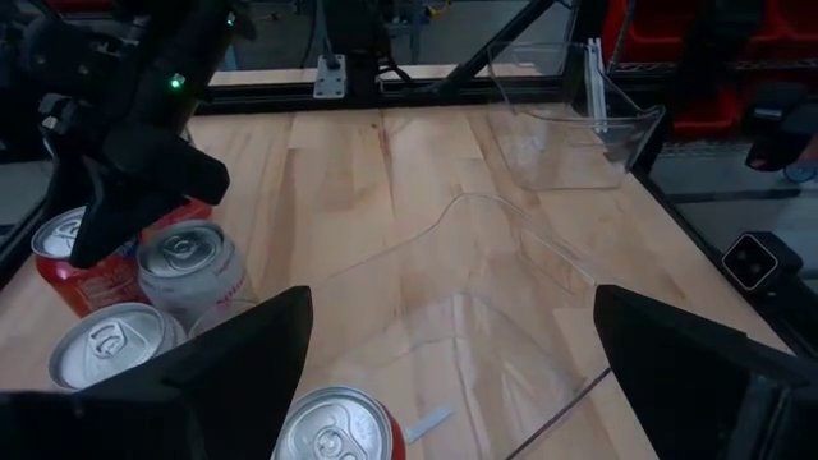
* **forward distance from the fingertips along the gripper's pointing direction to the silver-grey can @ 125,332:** 0.098 metres
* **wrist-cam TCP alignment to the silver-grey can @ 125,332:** left: 0.169 metres, then down: 0.074 metres
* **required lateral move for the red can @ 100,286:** left
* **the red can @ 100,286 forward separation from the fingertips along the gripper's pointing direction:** 0.155 metres
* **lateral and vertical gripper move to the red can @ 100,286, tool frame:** left: 0.225 metres, then down: 0.075 metres
